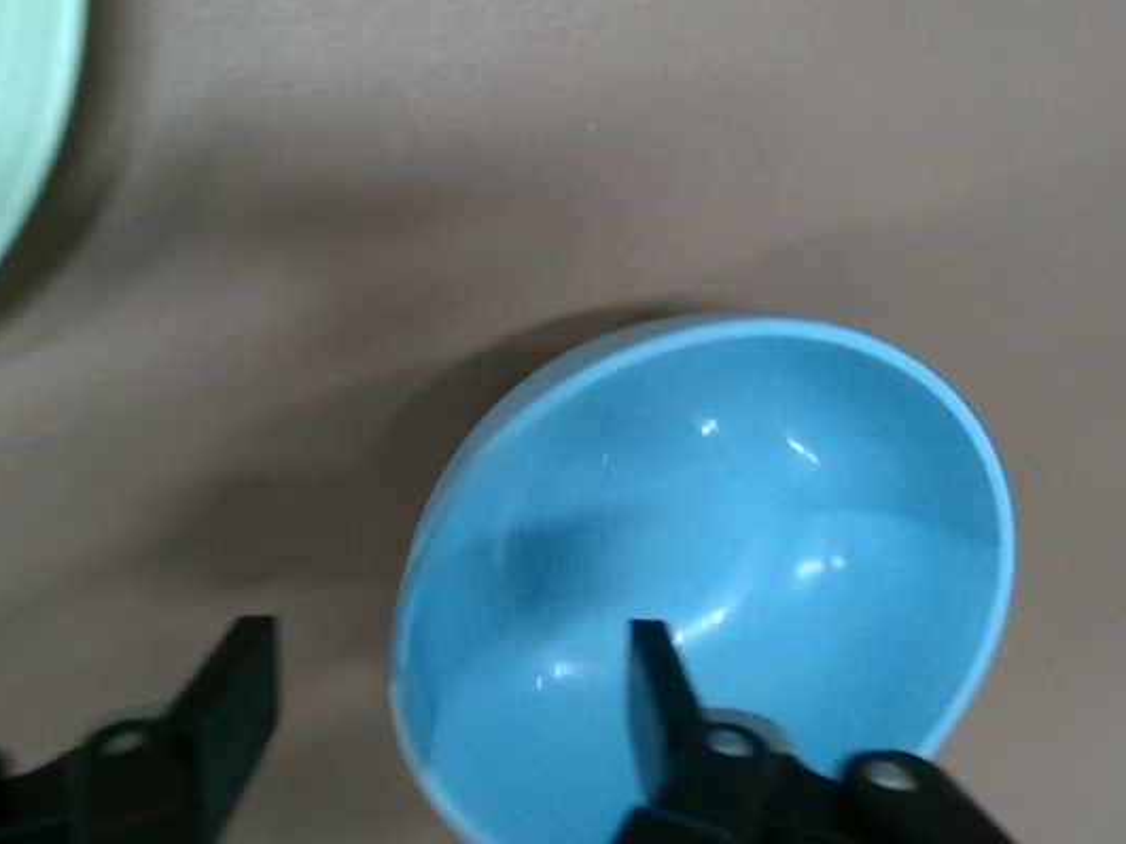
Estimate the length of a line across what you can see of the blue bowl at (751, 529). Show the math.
Physical span ≈ 13.2 cm
Opposite edges: (391, 646), (1005, 481)
Span in pixels = √((1005 − 391)² + (646 − 481)²) = 636 px
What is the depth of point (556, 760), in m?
0.206
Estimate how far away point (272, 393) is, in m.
0.199
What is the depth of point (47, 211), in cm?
18.0
